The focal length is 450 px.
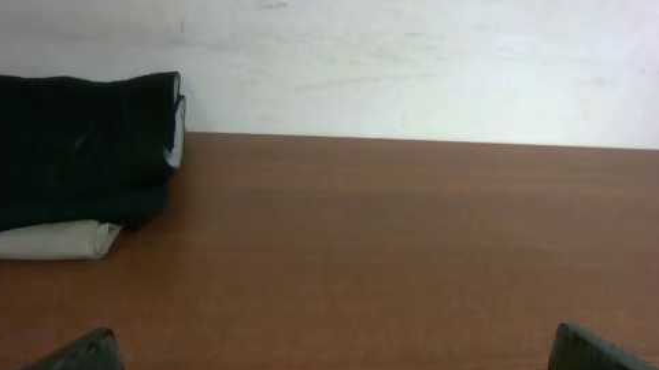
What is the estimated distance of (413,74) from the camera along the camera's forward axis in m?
0.59

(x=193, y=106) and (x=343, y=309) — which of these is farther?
(x=193, y=106)

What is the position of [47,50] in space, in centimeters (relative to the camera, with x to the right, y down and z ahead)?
(-35.4, -16.9, 56.6)

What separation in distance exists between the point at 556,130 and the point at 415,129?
0.21 meters

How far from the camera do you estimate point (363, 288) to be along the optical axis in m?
0.36

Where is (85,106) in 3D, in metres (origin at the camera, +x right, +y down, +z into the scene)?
(-0.278, -0.090, 0.514)

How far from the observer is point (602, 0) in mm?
558

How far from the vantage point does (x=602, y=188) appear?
540mm

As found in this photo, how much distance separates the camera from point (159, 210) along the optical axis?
392 millimetres

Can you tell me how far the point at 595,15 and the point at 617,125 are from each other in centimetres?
17.0

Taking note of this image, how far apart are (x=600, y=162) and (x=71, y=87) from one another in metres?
0.70

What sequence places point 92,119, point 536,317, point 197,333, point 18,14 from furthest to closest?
point 18,14, point 92,119, point 536,317, point 197,333

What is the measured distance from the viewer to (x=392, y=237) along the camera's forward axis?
0.43 metres

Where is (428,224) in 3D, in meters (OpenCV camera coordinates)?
(0.101, 0.040, 0.451)

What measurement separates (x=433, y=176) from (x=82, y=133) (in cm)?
39.4

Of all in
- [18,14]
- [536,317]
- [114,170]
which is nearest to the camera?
[536,317]

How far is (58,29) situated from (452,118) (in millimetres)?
522

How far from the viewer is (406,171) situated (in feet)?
1.81

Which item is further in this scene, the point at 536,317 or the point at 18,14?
the point at 18,14

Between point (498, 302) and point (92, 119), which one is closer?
point (498, 302)

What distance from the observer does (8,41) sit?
1.839 ft

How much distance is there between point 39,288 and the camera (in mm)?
342

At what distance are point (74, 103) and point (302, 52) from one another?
274mm
